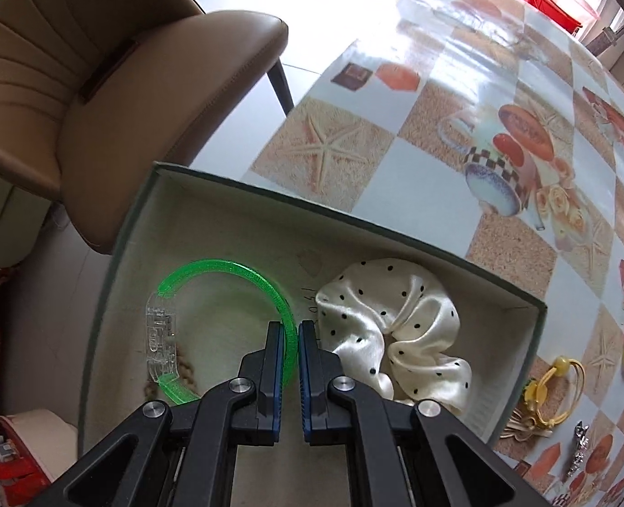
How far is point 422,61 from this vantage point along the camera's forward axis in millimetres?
158

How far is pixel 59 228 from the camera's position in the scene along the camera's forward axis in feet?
2.75

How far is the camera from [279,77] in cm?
48.0

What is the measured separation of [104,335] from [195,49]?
0.45 m

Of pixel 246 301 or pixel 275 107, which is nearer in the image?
pixel 246 301

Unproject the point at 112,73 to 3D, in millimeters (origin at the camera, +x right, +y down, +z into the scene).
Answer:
(-383, -366, 360)

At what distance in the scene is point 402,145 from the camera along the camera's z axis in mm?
150

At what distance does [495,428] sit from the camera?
0.304 ft

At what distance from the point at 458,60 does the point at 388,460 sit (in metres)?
0.24

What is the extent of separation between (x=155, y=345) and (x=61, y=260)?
117.1 cm

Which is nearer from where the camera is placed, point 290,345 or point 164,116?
point 290,345

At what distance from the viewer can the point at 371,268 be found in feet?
0.40

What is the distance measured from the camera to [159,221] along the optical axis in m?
0.14

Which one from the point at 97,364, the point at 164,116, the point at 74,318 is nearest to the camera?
the point at 97,364

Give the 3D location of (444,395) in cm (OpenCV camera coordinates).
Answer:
(5.4, 5.5, 9.2)

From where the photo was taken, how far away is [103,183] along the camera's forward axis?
31.4cm

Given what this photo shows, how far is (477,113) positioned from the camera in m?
0.15

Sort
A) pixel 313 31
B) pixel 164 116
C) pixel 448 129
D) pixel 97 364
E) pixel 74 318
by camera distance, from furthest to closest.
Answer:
pixel 313 31 > pixel 74 318 > pixel 164 116 > pixel 448 129 > pixel 97 364

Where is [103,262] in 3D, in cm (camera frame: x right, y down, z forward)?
(-72.8, 2.7, 78.3)

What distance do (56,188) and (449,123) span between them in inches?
22.69

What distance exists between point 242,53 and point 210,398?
439 mm

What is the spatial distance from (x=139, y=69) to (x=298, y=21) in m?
0.88

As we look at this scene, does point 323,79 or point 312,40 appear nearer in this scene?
point 323,79
